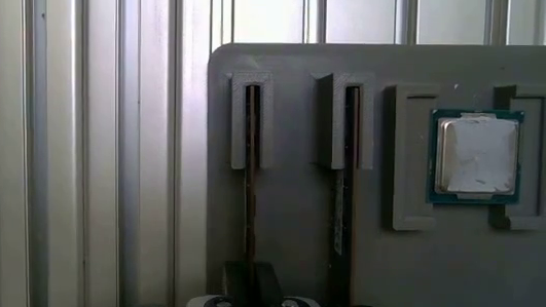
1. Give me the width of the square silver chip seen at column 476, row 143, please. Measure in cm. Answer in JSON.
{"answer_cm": 3.3}
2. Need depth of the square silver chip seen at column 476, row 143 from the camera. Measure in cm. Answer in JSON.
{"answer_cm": 15.7}
